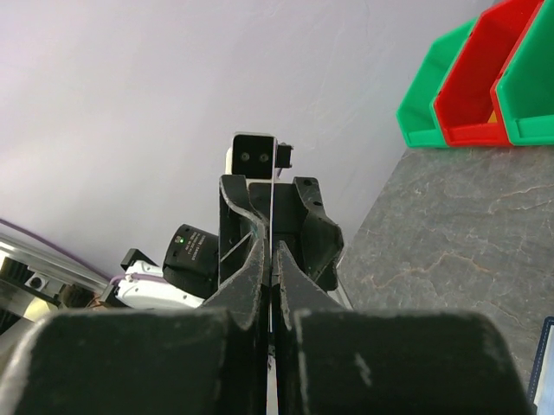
Query: Does the spot at (132, 279) lie farther from the camera than the spot at (549, 325)? Write 1 for yes and 0 for no.
Result: 1
Query: 500 millimetres: is the spot at (356, 40) farther than that from the camera? Write 1 for yes and 0 for no.
Result: 1
Query: Say the depth of the spot at (121, 43). (Unit: millimetres) Roughly is fine.
Result: 661 millimetres
Query: If I drew a straight line from the spot at (402, 37) to the spot at (356, 40), how long would it be in millimetres? Roughly is fine.
Result: 95 millimetres
Query: Estimate the distance from the camera to the spot at (276, 115). (Unit: millimetres) Roughly is fine.
Result: 717 millimetres
Query: What's the camera's distance to the spot at (402, 37) in millimetres? Roughly is fine.
Result: 686 millimetres
Query: Depth to the spot at (347, 253), please. (Unit: millimetres) Roughly is fine.
Result: 714 millimetres
